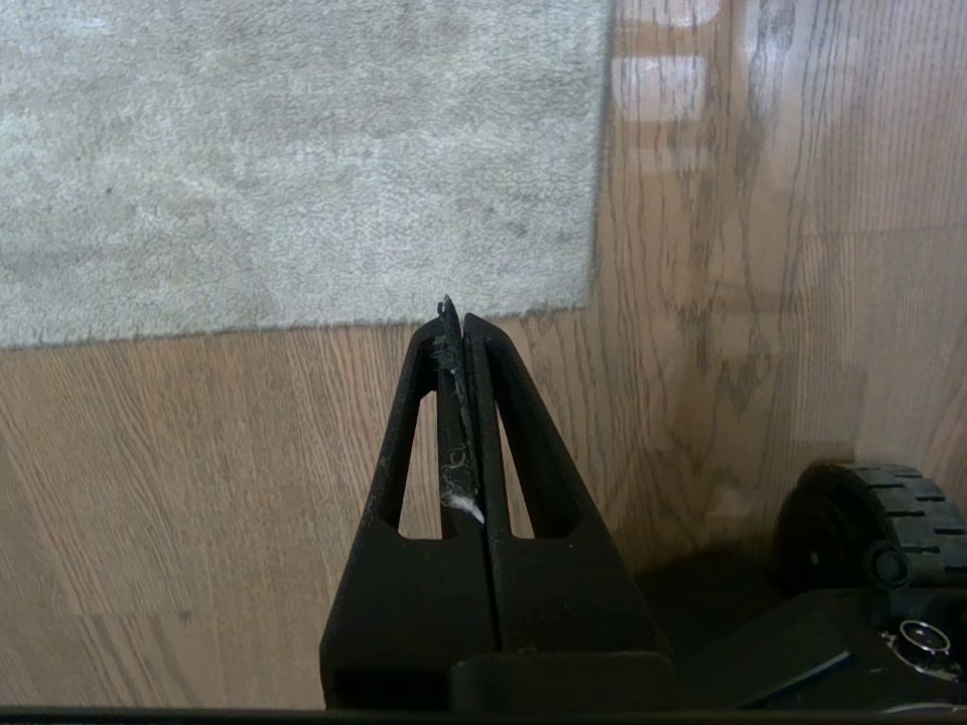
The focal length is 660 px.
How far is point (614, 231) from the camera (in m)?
0.469
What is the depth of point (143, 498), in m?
0.572
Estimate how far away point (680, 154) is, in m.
0.446
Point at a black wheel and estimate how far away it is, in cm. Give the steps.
Pixel: (869, 532)
Opposite edges: (775, 529), (964, 522)
Size in the image = √((964 − 775)² + (529 − 522)²) = 189 px
Actual size ≈ 13.7 cm
Depth = focal length × actual size ÷ size in the image = 660 × 13.7 ÷ 189 = 47.8 cm
